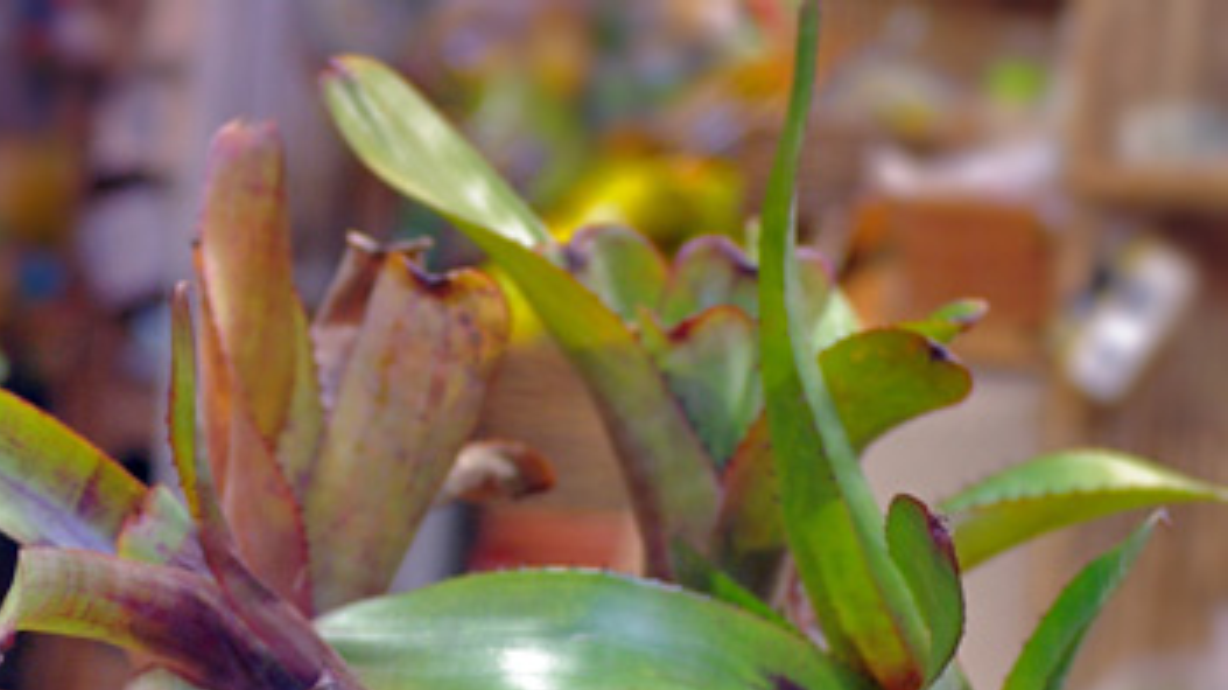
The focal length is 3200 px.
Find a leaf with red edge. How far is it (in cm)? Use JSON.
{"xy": [540, 281], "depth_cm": 81.5}
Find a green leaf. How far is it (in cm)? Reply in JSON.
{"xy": [593, 649], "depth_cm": 76.2}
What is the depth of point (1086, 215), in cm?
245.1
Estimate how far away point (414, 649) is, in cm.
76.9
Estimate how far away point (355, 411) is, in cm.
82.0
